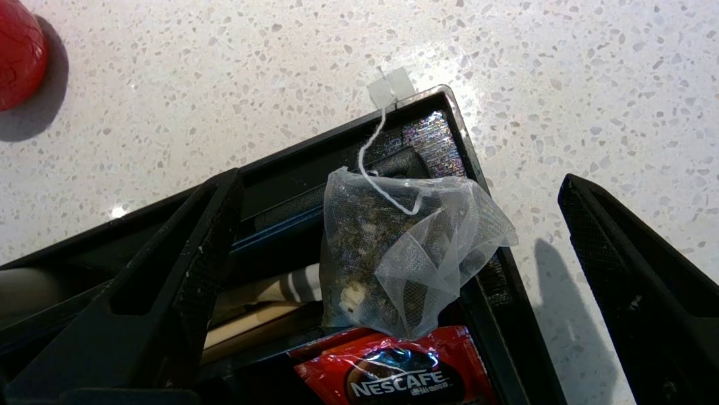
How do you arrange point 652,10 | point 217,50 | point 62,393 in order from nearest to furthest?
point 62,393 < point 652,10 < point 217,50

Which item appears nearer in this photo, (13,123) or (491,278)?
(491,278)

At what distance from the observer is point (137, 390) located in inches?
2.40

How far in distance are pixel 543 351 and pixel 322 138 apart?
0.458 feet

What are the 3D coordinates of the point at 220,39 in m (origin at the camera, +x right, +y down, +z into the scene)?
(-0.072, -0.084, 0.224)

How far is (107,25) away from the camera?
0.784ft

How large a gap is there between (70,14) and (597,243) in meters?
0.286

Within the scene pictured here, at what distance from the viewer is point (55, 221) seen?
0.248 m

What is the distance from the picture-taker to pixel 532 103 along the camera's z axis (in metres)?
0.192

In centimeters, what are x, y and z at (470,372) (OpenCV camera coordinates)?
(3.7, 5.6, 13.8)

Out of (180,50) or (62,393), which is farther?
(180,50)

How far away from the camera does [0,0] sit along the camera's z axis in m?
0.204

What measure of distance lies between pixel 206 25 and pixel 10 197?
0.518 feet

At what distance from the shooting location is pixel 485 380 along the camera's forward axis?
13.9 cm

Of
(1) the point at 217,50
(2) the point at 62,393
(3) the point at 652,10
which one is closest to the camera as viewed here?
(2) the point at 62,393

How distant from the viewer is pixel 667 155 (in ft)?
0.593

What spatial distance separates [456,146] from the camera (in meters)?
0.200

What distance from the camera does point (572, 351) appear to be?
19.1 cm

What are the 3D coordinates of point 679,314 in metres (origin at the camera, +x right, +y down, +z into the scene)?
(0.057, 0.020, 0.075)

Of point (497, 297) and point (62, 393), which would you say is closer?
point (62, 393)

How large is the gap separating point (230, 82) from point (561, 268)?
0.186m

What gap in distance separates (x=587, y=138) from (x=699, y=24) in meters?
0.064

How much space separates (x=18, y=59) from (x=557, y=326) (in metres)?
0.290
